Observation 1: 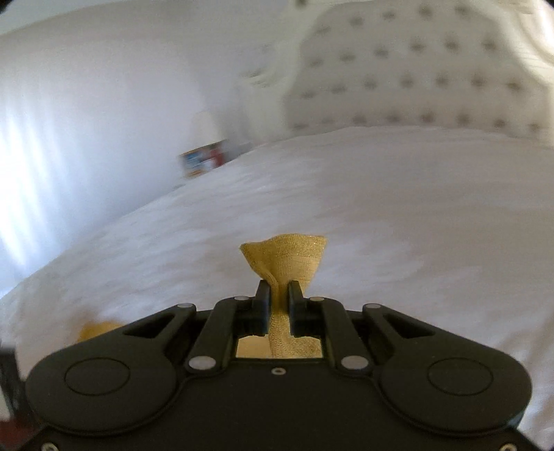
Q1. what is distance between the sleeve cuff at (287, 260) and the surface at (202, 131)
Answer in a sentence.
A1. It's about 164.7 centimetres.

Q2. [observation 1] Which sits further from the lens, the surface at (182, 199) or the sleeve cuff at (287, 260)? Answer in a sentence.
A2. It's the surface at (182, 199).

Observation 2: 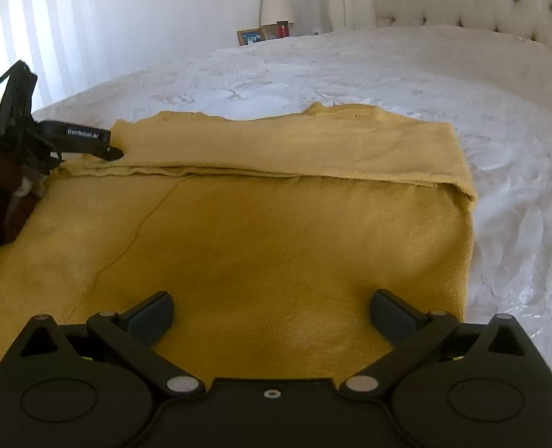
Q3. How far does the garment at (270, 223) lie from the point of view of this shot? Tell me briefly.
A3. 16.5 centimetres from the camera.

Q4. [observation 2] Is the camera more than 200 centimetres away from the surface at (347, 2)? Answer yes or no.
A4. No

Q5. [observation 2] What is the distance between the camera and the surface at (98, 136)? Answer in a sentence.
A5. I'd estimate 23.2 centimetres.

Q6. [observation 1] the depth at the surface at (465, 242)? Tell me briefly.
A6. 36.0 centimetres.

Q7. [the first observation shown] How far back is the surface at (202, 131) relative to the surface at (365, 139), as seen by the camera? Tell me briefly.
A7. Something like 74.0 centimetres.

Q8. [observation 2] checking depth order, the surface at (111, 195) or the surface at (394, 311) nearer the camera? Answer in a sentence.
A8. The surface at (394, 311) is in front.

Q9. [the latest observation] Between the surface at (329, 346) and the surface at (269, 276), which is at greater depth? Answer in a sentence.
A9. The surface at (269, 276), it's more distant.

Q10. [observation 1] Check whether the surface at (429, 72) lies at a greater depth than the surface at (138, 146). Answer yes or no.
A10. No

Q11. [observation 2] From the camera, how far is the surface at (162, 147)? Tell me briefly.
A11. Close to 28.8 centimetres.

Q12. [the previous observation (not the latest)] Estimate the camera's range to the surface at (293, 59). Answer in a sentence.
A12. The depth is 105.8 centimetres.

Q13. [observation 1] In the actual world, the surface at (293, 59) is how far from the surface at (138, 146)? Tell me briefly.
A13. 108.8 centimetres or so.

